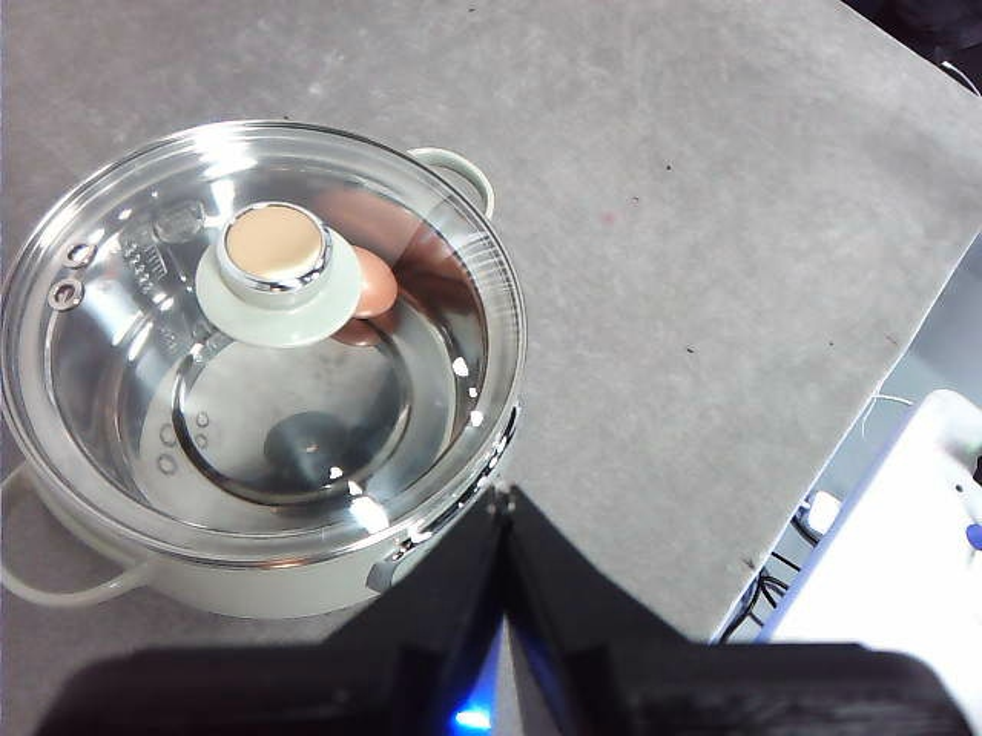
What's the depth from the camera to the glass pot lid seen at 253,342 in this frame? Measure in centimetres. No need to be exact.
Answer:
30 cm
